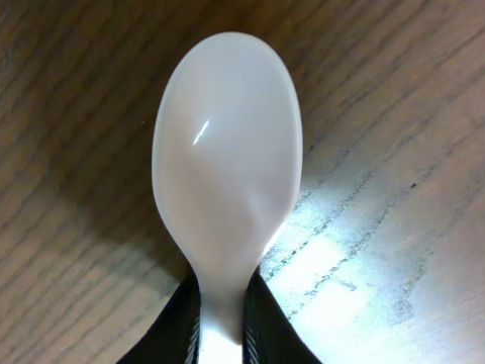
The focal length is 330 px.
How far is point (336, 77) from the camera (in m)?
0.070
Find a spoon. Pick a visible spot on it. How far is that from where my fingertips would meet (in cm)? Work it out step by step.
Where the fingertips would meet: pixel (219, 301), depth ≈ 9.5 cm
Spoon: pixel (226, 153), depth ≈ 7.3 cm
Forward = object depth − fingertip depth = 7.3 − 9.5 = -2.2 cm
Right of the fingertips ≈ 0.2 cm
Down from the fingertips ≈ -4.1 cm
Straight-line distance = √(forward² + right² + down²) = √((-2.2)² + 0.2² + (-4.1)²) = 4.7 cm
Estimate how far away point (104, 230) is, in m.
0.087
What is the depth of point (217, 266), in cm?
8.5
